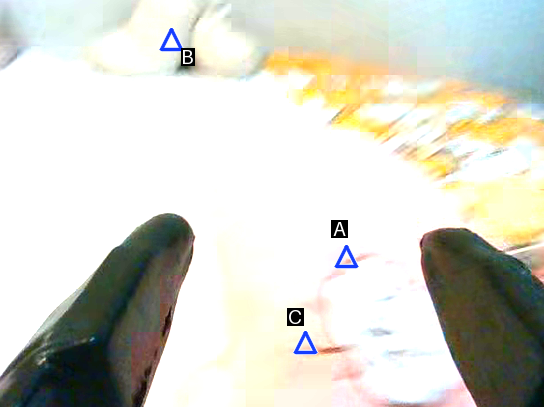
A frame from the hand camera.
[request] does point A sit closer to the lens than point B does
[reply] Yep.
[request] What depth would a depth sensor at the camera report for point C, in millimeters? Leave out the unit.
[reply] 185
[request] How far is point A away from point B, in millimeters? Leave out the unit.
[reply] 924
